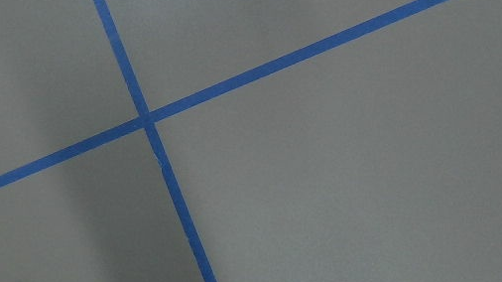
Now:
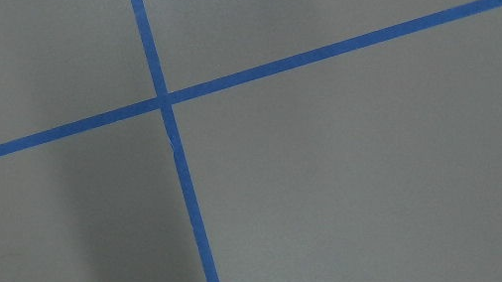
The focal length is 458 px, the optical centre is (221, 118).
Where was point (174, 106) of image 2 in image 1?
[157, 124]
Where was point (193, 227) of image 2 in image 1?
[189, 239]
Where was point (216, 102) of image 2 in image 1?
[197, 116]
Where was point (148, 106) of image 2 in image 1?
[132, 127]
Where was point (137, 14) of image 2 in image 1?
[111, 38]
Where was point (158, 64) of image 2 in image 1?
[136, 84]
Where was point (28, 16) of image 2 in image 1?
[6, 51]
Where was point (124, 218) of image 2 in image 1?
[121, 237]
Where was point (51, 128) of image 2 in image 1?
[41, 157]
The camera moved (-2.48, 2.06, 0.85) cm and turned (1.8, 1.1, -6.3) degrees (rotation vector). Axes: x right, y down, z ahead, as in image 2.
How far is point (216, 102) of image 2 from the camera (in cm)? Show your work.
In image 1: (197, 116)
Lens distortion: small
With the camera's turn undone = (197, 116) rotated by (-1.8, -1.1, 6.3) degrees = (188, 127)
Disparity in x = 188 - 216 = -28 px
Pixels from centre = 188 - 221 = -33 px
Depth = (focal length * move right - pixels from centre * move ahead) / disparity = (458 * (-2.48) - (-33) * 0.85) / (-28) = (-1135.84 - (-28.05)) / (-28) = -1107.79 / (-28) = 39.6 cm
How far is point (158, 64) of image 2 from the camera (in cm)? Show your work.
In image 1: (136, 84)
Lens distortion: small
With the camera's turn undone = (136, 84) rotated by (-1.8, -1.1, 6.3) degrees = (131, 89)
Disparity in x = 131 - 158 = -27 px
Pixels from centre = 131 - 221 = -90 px
Depth = (focal length * move right - pixels from centre * move ahead) / disparity = (458 * (-2.48) - (-90) * 0.85) / (-27) = (-1135.84 - (-76.5)) / (-27) = -1059.34 / (-27) = 39.2 cm
